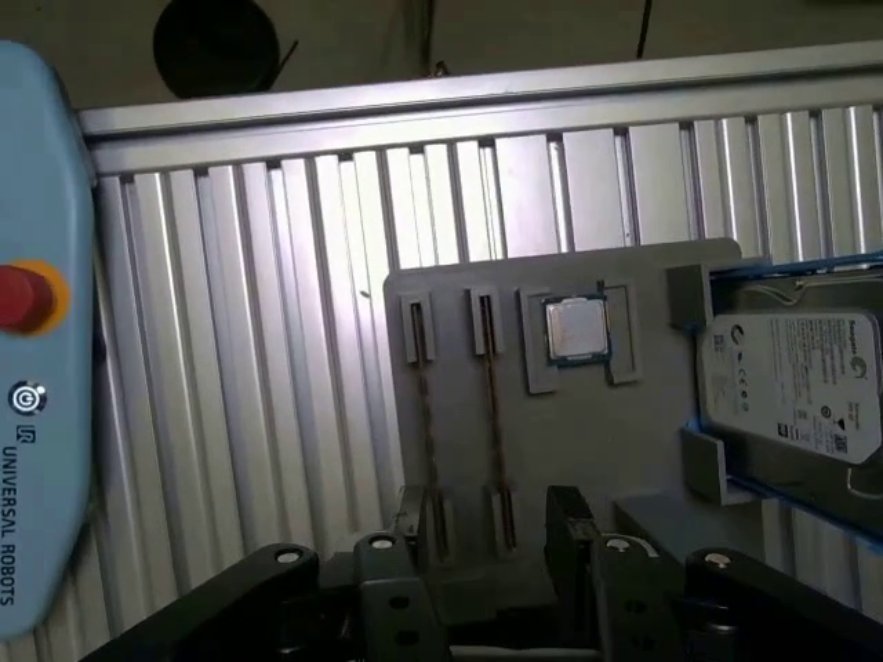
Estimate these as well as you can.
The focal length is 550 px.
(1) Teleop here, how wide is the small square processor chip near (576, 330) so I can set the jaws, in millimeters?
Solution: The span of the small square processor chip near (576, 330) from edge to edge is 32 millimeters.
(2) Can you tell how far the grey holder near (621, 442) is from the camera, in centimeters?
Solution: In this image, the depth of the grey holder near (621, 442) is roughly 31.1 centimeters.
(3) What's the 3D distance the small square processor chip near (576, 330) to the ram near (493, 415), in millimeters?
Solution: Straight-line distance, the small square processor chip near (576, 330) to the ram near (493, 415): 65 millimeters.
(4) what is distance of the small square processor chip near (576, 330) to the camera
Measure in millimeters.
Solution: Measured from the camera, the small square processor chip near (576, 330) is 296 millimeters away.
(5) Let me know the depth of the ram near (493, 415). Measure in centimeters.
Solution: In this image, the depth of the ram near (493, 415) is roughly 30.4 centimeters.
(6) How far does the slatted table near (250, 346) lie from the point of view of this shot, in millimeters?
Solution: The slatted table near (250, 346) is at a depth of 304 millimeters.
